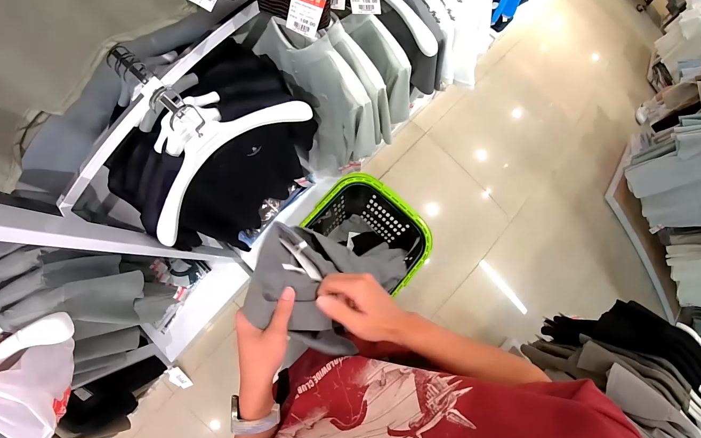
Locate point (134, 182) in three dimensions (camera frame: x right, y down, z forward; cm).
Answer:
(-49.6, -9.9, 63.5)

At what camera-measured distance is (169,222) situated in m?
0.60

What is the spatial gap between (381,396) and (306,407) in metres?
0.11

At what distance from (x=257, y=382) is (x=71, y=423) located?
887 mm

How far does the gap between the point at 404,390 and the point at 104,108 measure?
2.806ft

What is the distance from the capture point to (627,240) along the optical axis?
5.195ft

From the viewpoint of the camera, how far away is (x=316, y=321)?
391 mm

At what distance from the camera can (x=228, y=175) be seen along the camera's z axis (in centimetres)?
84.1

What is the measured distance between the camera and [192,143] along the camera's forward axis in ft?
1.72

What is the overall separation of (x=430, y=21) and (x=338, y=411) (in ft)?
2.88

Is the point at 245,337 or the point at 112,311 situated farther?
the point at 112,311

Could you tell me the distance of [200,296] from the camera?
132.6cm

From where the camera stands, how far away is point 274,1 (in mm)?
368

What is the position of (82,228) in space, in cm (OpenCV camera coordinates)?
(-49.9, 0.1, 46.1)

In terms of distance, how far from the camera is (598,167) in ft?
5.48

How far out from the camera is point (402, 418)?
0.883ft

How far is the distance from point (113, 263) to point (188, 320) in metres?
0.81

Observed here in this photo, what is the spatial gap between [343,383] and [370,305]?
3.93 inches

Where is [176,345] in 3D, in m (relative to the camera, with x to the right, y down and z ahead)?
(-0.803, 0.575, 1.272)
